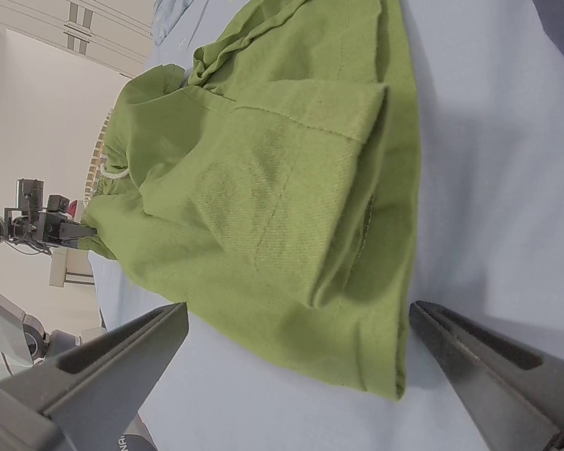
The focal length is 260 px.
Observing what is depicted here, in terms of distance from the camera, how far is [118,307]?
0.359 meters

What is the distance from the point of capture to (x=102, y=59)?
5.499 ft

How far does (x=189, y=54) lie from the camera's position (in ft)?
1.146

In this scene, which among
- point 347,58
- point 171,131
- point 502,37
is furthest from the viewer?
point 171,131

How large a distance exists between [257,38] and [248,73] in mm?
38

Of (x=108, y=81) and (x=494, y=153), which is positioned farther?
(x=108, y=81)

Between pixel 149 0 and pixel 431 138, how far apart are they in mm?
1845

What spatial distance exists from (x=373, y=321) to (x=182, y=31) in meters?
0.702

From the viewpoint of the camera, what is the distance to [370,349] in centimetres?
7.5

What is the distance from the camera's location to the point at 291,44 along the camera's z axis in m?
0.128

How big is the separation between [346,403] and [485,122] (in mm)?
104

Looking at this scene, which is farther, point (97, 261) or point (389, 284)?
point (97, 261)

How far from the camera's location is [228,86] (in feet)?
0.592

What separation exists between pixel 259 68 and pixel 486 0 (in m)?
0.139

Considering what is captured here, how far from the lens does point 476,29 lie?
0.060 metres

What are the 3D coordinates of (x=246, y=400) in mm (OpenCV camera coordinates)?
(-19, 91, 121)

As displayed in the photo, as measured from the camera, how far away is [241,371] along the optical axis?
12.6 centimetres

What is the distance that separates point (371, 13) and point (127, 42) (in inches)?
87.82

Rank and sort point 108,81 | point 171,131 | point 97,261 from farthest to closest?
point 108,81 → point 97,261 → point 171,131

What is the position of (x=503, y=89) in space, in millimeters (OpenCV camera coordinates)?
(68, -39, 55)

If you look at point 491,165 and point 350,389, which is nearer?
point 491,165

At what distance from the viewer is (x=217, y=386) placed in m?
0.141

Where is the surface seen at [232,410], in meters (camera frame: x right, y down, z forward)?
(-0.028, 0.103, 0.128)
